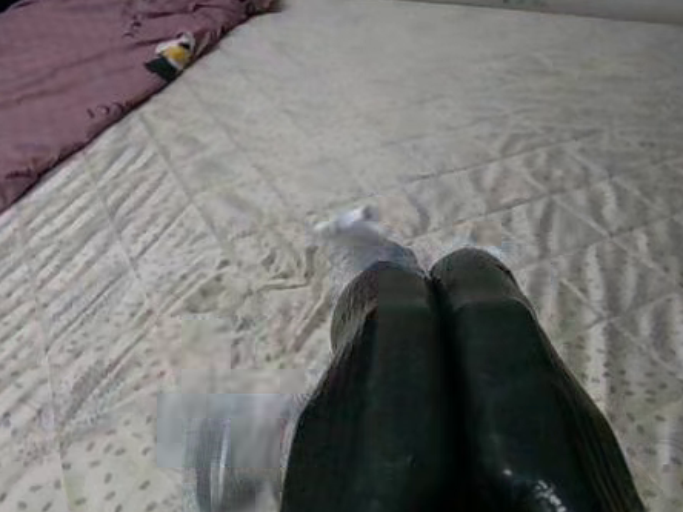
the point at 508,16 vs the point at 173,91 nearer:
The point at 173,91
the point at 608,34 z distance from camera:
1102 mm
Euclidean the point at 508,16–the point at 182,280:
877 mm
